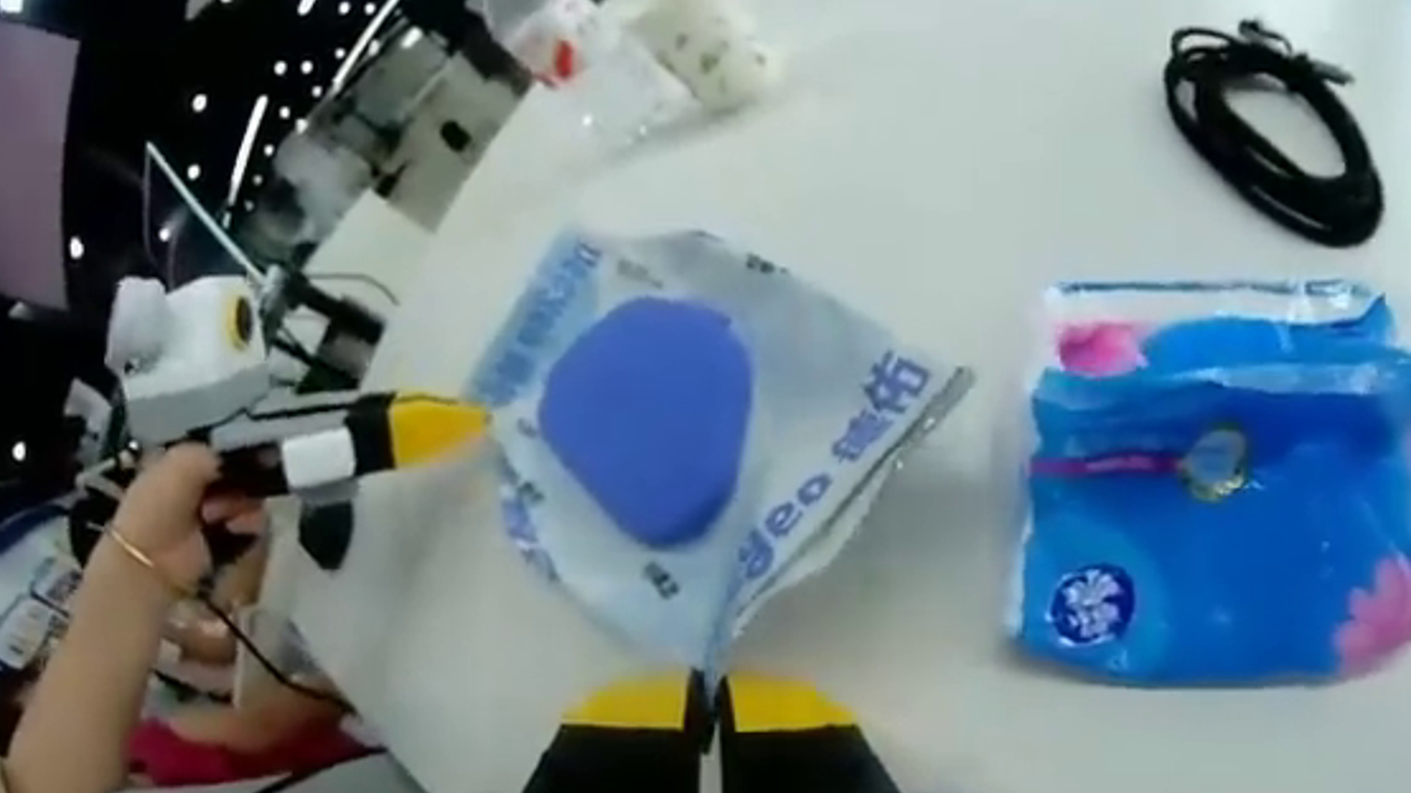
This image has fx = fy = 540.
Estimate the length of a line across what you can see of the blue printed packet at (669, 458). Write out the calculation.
Actual span ≈ 13.0 cm
Edges: (579, 600), (787, 274)
Span in the image = √((787 − 579)² + (600 − 274)²) = 387 px
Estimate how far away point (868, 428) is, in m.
0.13
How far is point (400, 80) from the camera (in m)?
3.51
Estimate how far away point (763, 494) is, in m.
0.15
